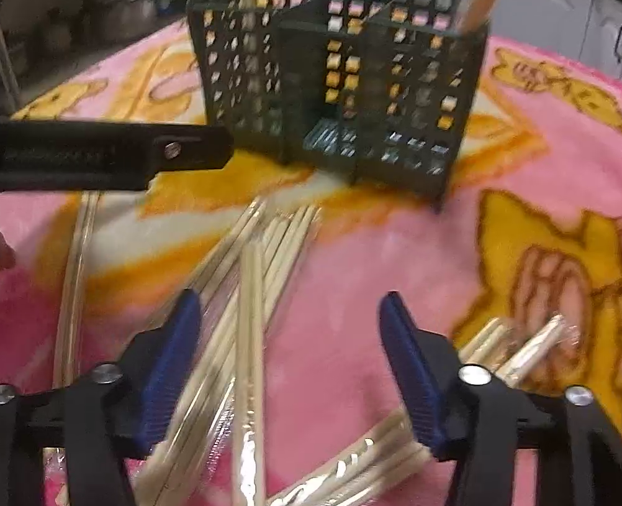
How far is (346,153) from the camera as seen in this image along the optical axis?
9.12 inches

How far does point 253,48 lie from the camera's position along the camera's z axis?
7.85 inches

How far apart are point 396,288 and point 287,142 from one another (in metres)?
0.119

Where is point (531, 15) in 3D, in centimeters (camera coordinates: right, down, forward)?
(79.3, -79.2, 97.4)

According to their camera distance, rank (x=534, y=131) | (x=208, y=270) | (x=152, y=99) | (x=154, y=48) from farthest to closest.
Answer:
(x=154, y=48)
(x=152, y=99)
(x=534, y=131)
(x=208, y=270)

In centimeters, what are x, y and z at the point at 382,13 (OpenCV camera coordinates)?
(4.6, -14.4, 19.7)

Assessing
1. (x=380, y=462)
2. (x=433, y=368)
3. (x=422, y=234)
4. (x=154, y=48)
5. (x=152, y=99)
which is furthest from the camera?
(x=154, y=48)

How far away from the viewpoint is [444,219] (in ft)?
0.721

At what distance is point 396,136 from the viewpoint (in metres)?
0.212

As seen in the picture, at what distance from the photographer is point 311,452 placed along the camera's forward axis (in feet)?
0.443

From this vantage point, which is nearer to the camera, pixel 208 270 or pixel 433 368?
pixel 433 368

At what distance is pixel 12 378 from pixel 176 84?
1.032ft

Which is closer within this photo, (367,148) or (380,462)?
(380,462)

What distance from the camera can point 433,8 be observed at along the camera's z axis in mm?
199

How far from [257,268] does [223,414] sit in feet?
0.245

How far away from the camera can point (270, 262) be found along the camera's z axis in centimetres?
19.4

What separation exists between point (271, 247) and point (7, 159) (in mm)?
139

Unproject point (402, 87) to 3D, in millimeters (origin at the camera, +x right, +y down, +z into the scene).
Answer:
(50, -86, 185)

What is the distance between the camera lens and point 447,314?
17.7cm

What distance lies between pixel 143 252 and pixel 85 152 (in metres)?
0.107

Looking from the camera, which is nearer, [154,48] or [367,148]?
[367,148]

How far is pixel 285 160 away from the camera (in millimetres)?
248

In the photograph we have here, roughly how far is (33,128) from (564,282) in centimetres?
25.4
